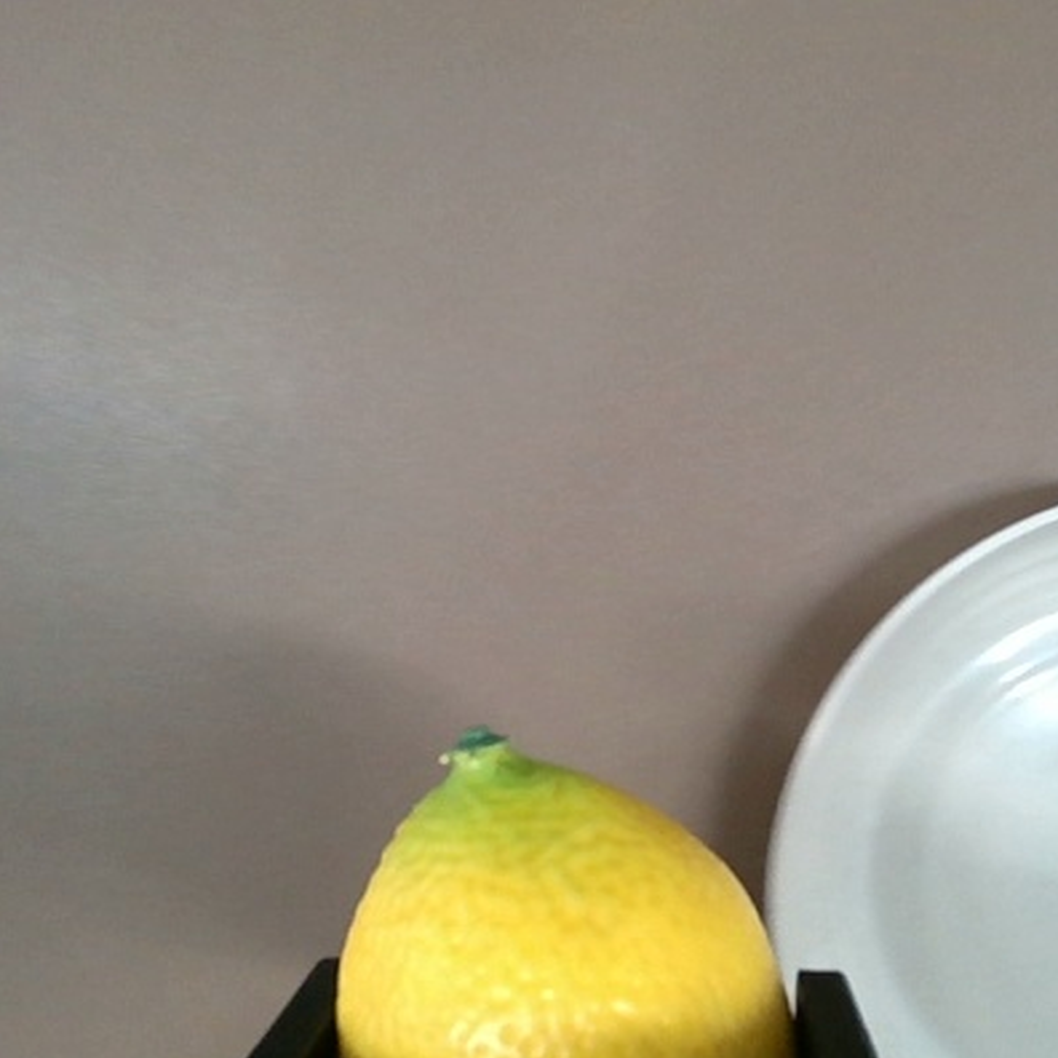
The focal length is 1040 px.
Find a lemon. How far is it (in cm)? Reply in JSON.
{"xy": [565, 1027], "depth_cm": 12.3}
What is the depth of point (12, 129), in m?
0.25
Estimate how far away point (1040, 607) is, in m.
0.26
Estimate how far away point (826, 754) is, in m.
0.25
